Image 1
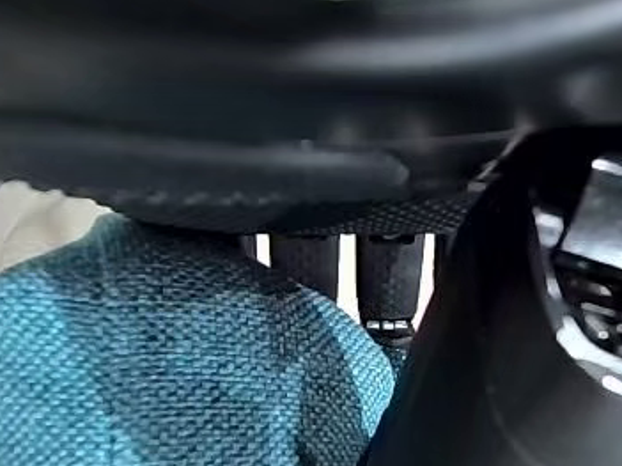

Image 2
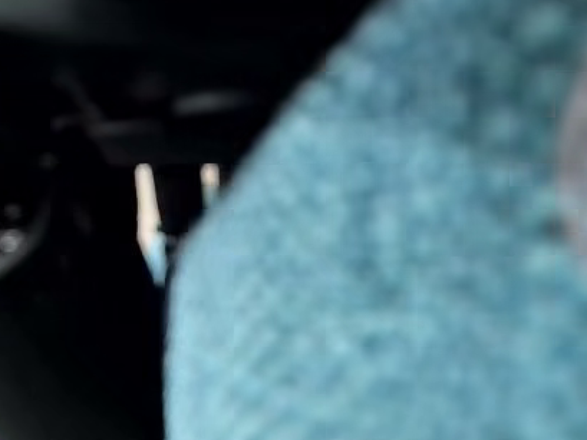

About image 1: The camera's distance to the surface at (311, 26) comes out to 0.05 meters.
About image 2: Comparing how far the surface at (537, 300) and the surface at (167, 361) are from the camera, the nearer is the surface at (537, 300).
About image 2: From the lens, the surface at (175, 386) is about 0.06 meters away.
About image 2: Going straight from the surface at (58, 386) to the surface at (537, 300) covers 0.07 meters.
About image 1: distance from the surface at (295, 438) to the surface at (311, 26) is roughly 0.05 meters
